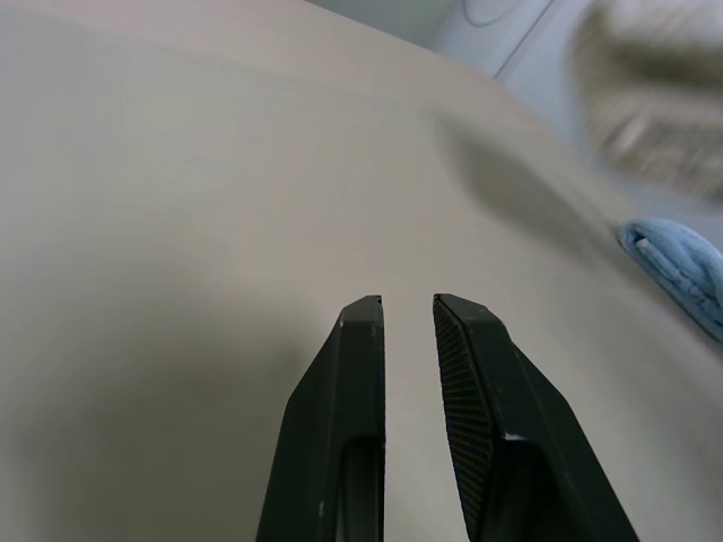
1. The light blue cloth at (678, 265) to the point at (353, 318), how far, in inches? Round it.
~18 inches
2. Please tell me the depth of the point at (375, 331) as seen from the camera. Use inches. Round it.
~3 inches
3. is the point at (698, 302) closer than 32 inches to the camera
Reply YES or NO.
YES
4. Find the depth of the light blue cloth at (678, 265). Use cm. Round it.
~41 centimetres
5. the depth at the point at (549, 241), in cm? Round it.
~35 centimetres
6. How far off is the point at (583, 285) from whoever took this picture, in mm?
~323 millimetres
